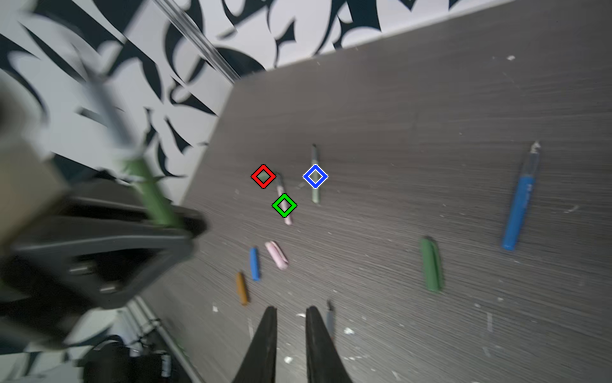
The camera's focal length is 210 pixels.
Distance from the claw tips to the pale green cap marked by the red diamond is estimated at 406 millimeters.
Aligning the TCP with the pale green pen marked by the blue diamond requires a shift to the right.
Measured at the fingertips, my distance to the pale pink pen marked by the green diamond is 328 millimeters.
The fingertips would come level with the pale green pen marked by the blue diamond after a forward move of 312 millimeters.
